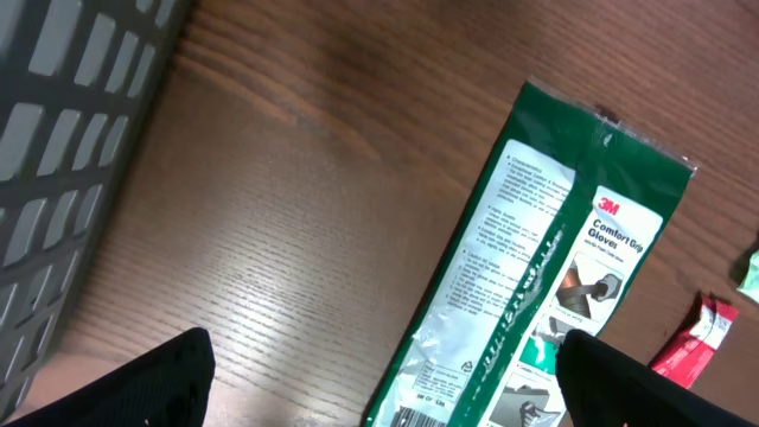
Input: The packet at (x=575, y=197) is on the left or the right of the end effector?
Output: right
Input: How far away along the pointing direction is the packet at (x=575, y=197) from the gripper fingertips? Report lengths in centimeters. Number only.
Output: 16.3
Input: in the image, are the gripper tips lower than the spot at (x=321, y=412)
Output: no
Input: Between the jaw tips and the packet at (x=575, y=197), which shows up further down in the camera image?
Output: the jaw tips
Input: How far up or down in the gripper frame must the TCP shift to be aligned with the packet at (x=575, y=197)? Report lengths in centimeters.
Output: down: 3.0
